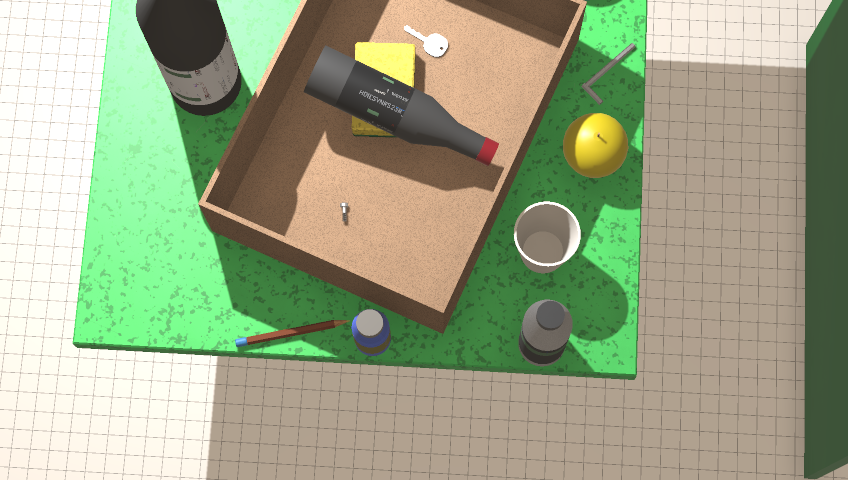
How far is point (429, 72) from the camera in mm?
2035

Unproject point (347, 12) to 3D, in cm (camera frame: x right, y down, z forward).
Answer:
(-9.3, -27.8, 205.5)

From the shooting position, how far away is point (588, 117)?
1.959m

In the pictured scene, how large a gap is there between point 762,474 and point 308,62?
1.128 m

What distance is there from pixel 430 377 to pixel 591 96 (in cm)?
85.2

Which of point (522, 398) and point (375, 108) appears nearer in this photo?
point (375, 108)

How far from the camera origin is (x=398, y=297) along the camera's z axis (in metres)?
1.872

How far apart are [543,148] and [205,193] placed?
414mm

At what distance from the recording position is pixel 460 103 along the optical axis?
2025 mm

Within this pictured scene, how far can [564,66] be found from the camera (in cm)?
201.2

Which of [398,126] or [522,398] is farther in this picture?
[522,398]

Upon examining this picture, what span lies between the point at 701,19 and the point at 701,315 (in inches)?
20.52

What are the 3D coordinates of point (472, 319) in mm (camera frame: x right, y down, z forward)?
(57, 93, 1963)

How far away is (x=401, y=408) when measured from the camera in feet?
8.998

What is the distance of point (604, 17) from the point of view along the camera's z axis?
80.86 inches

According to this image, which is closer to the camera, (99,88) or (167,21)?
(167,21)

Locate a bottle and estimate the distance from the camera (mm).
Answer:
(545, 332), 1815 mm

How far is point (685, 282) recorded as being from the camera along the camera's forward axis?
279.0cm
